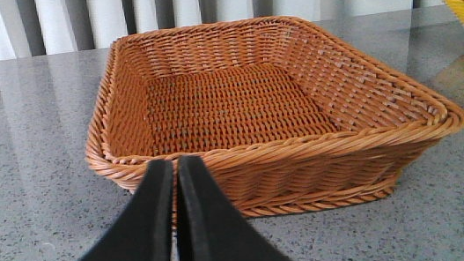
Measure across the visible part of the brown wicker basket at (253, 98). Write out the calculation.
Actual size ~ 25.3 cm
Edge pixels: (101, 81), (426, 149)
Apparent size = sqrt((426 - 101)**2 + (149 - 81)**2) = 332 px
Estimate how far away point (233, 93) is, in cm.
46.2
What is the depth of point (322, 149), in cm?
24.5
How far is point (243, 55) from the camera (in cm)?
53.8
